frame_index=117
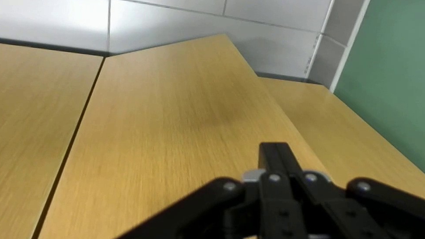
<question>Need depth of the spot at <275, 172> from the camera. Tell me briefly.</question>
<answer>0.130 m from the camera.</answer>
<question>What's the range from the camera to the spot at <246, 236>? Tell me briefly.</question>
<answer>0.125 m, roughly.</answer>
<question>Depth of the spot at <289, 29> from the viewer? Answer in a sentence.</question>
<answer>Its depth is about 0.931 m.</answer>
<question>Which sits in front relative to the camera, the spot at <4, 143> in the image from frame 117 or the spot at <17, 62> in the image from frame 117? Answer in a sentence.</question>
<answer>Pretty sure it's the spot at <4, 143> in the image from frame 117.</answer>
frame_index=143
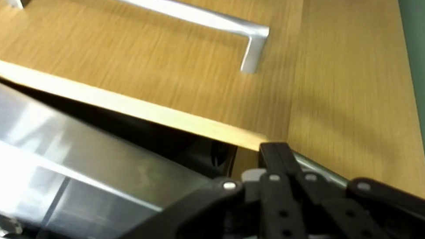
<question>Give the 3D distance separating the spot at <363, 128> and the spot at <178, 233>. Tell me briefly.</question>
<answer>Estimated: 0.392 m.</answer>
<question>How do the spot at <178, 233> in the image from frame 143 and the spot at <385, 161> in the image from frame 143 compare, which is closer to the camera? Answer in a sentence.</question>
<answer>The spot at <178, 233> in the image from frame 143 is in front.</answer>
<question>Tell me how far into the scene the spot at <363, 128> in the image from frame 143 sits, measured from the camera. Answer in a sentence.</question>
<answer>I'd say 0.424 m.</answer>
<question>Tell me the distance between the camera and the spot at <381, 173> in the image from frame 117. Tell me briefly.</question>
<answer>0.559 m from the camera.</answer>
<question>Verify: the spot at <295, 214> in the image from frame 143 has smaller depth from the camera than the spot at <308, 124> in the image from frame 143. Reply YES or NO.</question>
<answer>YES.</answer>
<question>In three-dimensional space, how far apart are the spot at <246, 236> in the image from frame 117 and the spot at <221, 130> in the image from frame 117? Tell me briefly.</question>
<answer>About 0.327 m.</answer>
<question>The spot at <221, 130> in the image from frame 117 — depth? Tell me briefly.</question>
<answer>0.451 m or so.</answer>
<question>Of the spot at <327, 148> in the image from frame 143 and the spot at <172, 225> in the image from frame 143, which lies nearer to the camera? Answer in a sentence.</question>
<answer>That's the spot at <172, 225> in the image from frame 143.</answer>
